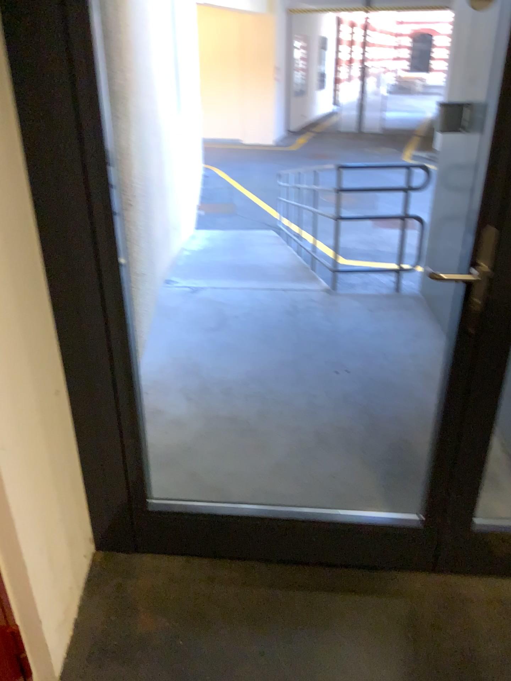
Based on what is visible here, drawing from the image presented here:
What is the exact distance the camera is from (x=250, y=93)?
9.64ft

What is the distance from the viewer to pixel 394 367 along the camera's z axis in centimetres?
303

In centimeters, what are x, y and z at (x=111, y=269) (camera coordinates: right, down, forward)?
(-40, -18, 158)

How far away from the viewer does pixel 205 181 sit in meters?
3.65

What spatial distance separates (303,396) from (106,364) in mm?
1387

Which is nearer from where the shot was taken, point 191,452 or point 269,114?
point 191,452

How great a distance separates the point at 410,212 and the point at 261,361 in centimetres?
149

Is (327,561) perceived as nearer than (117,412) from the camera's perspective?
No

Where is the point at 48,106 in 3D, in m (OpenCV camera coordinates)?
(-0.48, -0.53, 1.32)

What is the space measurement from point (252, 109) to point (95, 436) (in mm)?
1939

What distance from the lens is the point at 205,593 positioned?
1783 millimetres

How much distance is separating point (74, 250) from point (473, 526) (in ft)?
4.87

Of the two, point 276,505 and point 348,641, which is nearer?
point 348,641

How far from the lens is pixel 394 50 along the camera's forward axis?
331 cm

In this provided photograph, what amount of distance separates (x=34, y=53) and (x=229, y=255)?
2.57 metres

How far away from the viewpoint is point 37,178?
1.40 m

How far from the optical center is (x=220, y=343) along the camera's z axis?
131 inches

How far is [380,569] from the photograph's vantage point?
1.87m

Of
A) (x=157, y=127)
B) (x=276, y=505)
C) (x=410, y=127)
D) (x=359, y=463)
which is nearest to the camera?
(x=276, y=505)

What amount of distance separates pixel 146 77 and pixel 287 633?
7.41 feet

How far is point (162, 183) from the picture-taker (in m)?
2.66

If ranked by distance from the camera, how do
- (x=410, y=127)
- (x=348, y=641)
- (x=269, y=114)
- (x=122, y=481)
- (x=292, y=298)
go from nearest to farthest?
1. (x=348, y=641)
2. (x=122, y=481)
3. (x=269, y=114)
4. (x=410, y=127)
5. (x=292, y=298)

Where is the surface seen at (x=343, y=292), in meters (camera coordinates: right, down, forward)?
(0.62, -0.28, 3.94)
